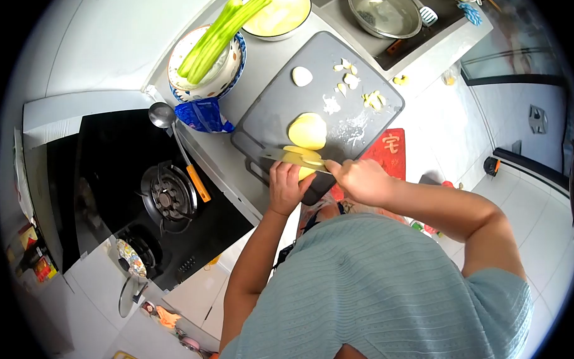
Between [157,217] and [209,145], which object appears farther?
[157,217]

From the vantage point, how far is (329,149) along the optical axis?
465 mm

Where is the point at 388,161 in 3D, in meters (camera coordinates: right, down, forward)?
(0.716, -0.132, 1.233)

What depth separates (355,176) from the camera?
301 mm

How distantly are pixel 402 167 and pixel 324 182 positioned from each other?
1.045m

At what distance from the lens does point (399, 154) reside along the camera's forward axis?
1.196 metres

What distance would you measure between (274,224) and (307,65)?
38.1 centimetres

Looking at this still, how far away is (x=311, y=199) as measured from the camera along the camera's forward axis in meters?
0.517

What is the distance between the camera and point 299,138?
0.441 meters

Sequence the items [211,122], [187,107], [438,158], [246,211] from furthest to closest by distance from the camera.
[438,158], [246,211], [211,122], [187,107]

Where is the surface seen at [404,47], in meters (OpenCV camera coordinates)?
(0.442, -0.509, 0.503)

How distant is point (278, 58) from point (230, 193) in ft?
1.300

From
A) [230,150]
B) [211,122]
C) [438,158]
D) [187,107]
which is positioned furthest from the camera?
[438,158]

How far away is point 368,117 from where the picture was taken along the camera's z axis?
0.427m

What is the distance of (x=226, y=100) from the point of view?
0.464 m

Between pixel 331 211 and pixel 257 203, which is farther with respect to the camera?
pixel 257 203

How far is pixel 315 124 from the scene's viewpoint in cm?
42.7

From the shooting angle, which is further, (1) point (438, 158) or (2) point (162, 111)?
(1) point (438, 158)

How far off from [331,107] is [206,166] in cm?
38.5

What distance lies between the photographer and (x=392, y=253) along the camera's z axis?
0.204 meters

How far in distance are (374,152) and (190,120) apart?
1.181 m

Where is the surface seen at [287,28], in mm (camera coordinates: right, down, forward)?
(-3, -357, 351)

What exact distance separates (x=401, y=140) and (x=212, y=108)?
1.247 meters
